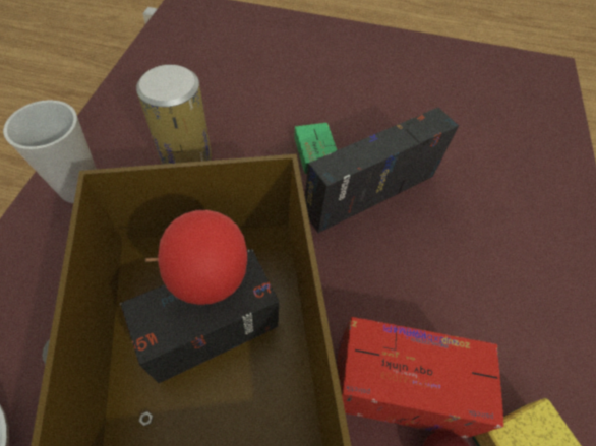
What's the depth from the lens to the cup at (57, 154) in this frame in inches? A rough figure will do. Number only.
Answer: 17
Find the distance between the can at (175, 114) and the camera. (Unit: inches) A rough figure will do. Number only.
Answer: 17
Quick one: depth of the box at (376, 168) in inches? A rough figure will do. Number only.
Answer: 18
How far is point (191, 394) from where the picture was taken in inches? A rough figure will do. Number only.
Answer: 15
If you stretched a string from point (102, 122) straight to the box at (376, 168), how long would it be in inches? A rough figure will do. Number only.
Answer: 15
